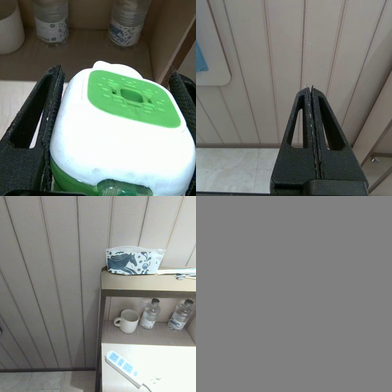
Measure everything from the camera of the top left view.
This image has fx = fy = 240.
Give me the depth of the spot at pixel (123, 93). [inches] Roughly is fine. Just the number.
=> 4
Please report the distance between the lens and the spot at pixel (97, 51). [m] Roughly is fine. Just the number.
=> 0.52
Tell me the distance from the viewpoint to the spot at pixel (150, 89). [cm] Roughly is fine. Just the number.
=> 10
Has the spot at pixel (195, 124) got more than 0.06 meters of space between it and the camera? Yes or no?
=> yes
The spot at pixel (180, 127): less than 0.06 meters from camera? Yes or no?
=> no
